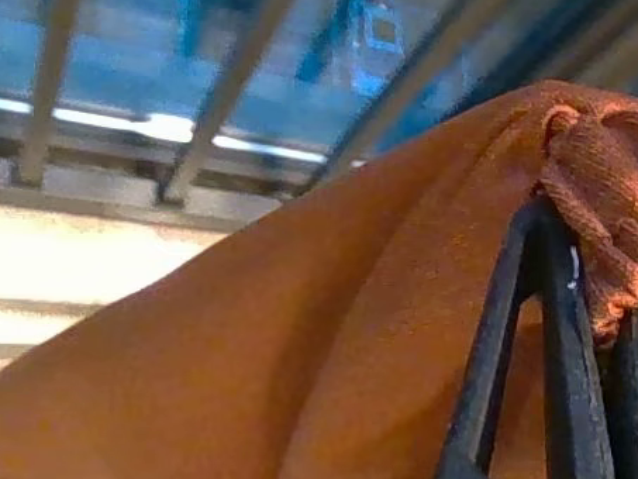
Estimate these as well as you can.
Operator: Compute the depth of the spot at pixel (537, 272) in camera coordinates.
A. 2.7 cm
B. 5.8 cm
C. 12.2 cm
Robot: C.
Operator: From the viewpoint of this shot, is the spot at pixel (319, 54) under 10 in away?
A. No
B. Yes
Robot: A.
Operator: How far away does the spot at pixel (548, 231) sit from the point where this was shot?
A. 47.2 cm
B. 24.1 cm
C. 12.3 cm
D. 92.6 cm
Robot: C.
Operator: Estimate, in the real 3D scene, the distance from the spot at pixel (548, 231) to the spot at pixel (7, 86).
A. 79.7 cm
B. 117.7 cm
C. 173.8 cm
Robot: A.
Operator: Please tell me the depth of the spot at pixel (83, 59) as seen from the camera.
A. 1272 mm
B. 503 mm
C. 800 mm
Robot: C.
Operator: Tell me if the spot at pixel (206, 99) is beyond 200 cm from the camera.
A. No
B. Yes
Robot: A.
